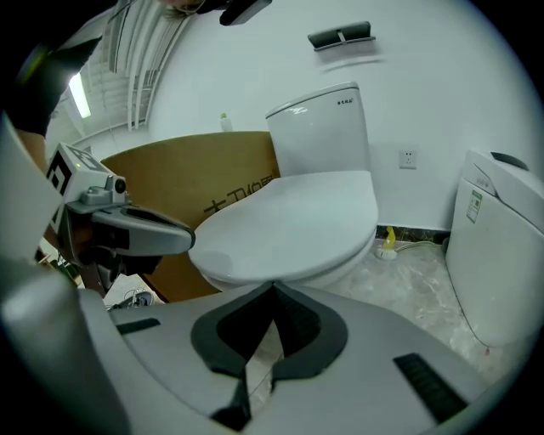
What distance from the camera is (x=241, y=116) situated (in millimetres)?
752

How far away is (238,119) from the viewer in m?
0.776

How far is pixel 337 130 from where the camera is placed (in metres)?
0.334

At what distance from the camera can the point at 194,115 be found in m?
0.999

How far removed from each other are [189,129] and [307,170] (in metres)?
1.541

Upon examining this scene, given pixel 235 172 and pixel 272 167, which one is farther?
pixel 272 167

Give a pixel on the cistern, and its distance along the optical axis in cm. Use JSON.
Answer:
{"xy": [320, 127], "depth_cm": 35.9}

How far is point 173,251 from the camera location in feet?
0.352

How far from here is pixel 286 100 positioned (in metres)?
0.555

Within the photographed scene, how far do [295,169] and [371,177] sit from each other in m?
0.397

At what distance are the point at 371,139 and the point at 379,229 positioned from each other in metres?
0.486

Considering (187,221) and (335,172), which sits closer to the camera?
(187,221)

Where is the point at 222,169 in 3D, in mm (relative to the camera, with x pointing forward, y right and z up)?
(365, -160, 149)

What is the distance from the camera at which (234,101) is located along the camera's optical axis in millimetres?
713

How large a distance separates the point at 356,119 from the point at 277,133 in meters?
0.290

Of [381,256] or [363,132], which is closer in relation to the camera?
[363,132]

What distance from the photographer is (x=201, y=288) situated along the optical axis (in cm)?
30.8

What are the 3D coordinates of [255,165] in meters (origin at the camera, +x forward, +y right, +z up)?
(0.473, -0.073, 0.204)
